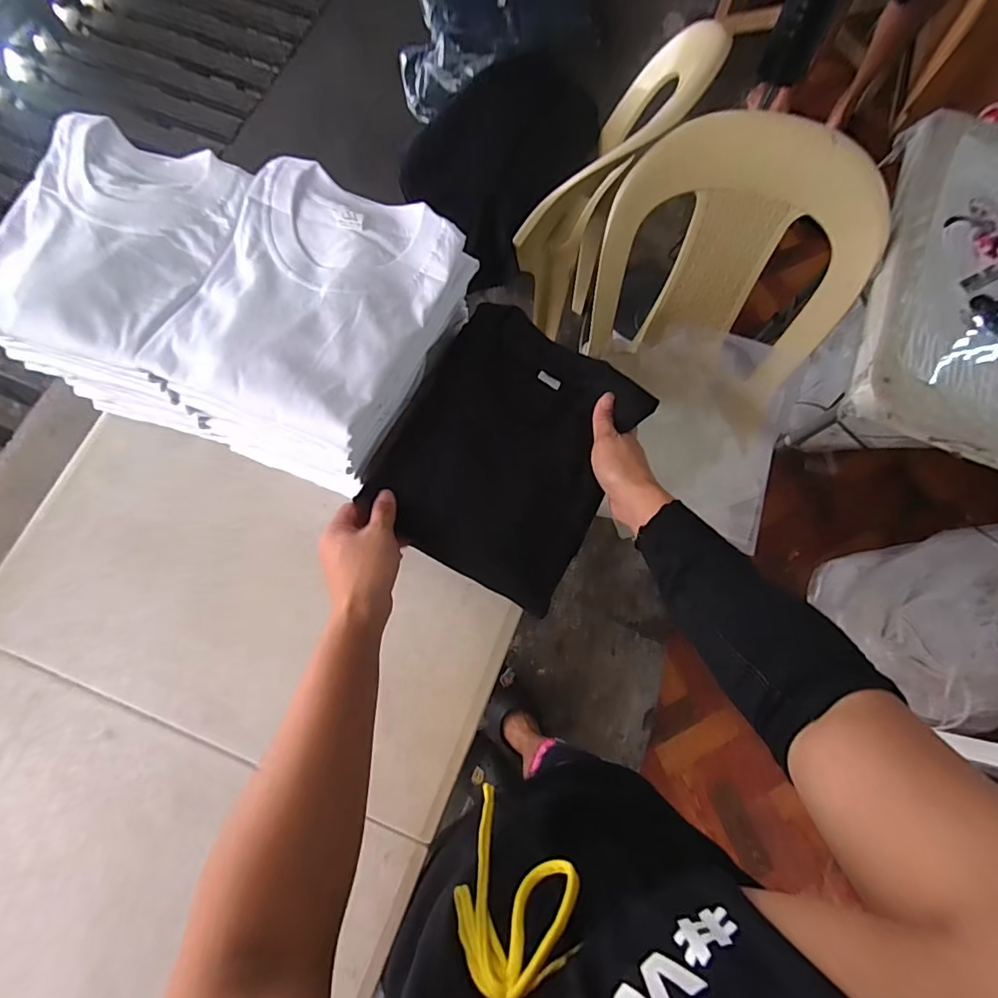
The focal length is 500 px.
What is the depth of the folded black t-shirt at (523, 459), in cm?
51.9
